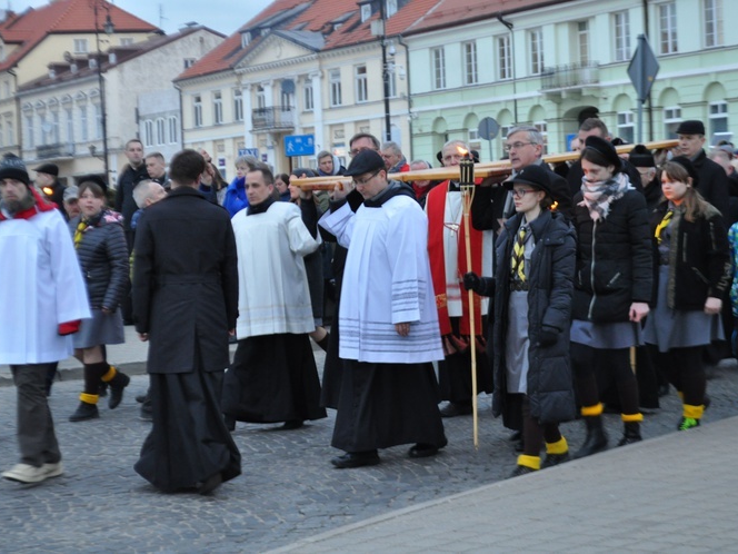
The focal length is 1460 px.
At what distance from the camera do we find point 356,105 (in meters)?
66.8

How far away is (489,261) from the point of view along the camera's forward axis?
10.9m

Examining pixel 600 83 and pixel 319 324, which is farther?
pixel 600 83

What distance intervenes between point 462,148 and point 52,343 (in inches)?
127

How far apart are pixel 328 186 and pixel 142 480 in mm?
2941

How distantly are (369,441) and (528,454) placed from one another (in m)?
1.15

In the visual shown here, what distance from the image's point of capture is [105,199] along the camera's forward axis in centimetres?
1220

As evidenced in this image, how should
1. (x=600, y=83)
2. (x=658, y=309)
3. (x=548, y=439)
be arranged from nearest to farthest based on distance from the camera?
(x=548, y=439) → (x=658, y=309) → (x=600, y=83)

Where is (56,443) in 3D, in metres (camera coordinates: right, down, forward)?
(-1.96, 1.04, 9.14)

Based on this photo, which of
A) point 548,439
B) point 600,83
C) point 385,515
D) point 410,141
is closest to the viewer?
point 385,515

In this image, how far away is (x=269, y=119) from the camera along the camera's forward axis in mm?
72610

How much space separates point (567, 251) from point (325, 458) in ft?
7.64

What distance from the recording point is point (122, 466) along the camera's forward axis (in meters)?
9.58

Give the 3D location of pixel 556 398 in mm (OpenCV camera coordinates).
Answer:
(1084, 704, 8449)

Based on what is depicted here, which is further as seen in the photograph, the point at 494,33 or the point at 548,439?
the point at 494,33

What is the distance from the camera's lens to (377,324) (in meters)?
9.45

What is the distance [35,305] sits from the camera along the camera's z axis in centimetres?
911

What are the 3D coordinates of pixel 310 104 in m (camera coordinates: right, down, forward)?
(-2.86, -8.47, 71.49)

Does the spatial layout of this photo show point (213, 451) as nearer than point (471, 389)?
Yes

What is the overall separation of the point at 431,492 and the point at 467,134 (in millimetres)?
52156

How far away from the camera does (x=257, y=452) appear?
33.1 feet

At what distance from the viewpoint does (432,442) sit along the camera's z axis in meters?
9.55

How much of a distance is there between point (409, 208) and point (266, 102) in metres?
65.7
